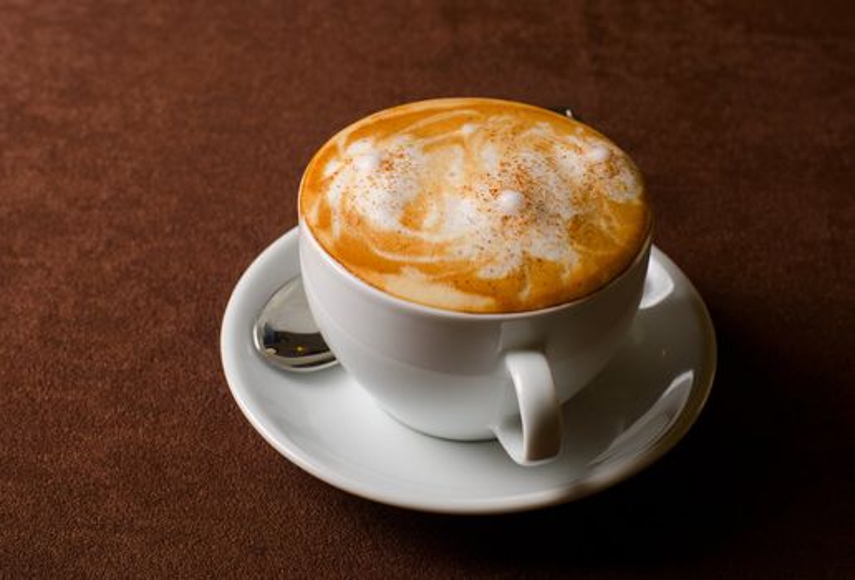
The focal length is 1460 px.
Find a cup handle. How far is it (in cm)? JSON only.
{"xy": [532, 411], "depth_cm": 40.8}
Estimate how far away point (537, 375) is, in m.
0.411
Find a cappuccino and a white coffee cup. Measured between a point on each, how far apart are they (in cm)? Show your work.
Cappuccino: pixel (476, 204), depth ≈ 42.8 cm
White coffee cup: pixel (469, 355), depth ≈ 41.6 cm
Gap across the image ≈ 4.4 cm
Depth gap = 42.8 - 41.6 = 1.2 cm
Distance = √(gap across the image² + depth gap²) = √(4.4² + 1.2²) = 4.6 cm
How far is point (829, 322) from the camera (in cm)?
54.7
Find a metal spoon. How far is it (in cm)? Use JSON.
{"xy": [297, 325], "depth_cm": 49.5}
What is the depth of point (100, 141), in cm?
63.9
